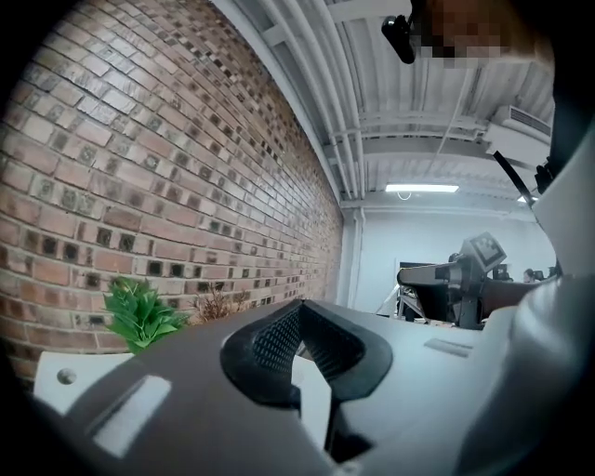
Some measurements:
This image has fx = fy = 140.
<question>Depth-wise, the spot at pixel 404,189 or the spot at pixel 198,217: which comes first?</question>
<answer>The spot at pixel 198,217</answer>
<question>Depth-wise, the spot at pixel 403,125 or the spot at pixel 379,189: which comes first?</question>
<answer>The spot at pixel 403,125</answer>
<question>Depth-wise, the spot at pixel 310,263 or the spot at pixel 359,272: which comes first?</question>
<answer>The spot at pixel 310,263</answer>
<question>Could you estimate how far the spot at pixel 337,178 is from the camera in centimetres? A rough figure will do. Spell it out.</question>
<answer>Two hundred sixty-one centimetres</answer>
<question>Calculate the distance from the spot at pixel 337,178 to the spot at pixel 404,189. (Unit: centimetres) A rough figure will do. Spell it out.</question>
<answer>One hundred twenty-six centimetres</answer>
